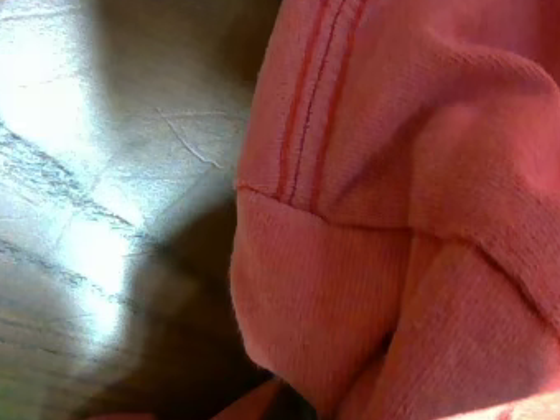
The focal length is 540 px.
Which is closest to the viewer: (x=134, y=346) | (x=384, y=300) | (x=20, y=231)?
(x=384, y=300)

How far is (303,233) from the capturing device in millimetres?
102

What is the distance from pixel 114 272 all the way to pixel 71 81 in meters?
0.046

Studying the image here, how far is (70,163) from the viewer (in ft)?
0.377

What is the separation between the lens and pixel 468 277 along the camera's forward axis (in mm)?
92

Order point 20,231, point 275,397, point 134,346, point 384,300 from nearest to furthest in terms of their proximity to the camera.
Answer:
point 275,397, point 384,300, point 20,231, point 134,346

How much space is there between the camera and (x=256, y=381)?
156 mm

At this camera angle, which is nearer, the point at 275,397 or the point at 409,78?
the point at 275,397

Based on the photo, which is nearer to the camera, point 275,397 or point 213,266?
point 275,397

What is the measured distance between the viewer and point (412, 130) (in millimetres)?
105

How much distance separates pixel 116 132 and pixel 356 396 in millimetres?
70

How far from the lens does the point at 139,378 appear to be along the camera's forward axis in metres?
0.148

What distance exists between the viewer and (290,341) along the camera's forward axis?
0.093 m

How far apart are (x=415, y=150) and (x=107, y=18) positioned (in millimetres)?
64

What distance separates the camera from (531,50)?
0.378 feet

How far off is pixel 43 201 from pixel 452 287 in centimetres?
8.5

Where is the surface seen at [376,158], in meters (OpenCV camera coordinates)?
(0.019, -0.010, 0.104)

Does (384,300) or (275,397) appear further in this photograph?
(384,300)

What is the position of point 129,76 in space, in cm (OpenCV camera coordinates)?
(-2.9, -2.6, 10.8)

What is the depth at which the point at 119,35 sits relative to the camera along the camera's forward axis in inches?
4.08

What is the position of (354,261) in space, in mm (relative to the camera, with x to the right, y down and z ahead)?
(14, 10, 100)

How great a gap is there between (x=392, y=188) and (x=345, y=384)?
0.038 metres
